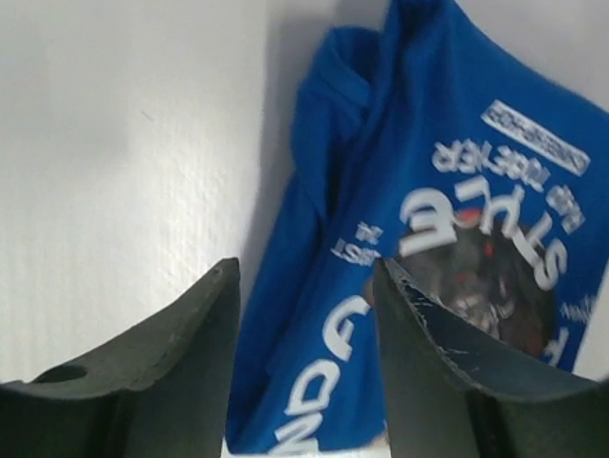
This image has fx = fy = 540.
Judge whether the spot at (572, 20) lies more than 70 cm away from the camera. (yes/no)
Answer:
no
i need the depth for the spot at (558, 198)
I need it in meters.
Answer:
about 0.300 m
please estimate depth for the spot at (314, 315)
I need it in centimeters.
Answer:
about 23.7 cm
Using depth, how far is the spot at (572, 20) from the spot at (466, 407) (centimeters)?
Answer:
about 33.7 cm
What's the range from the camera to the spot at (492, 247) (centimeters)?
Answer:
about 28.3 cm
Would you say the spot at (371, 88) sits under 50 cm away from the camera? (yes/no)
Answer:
yes
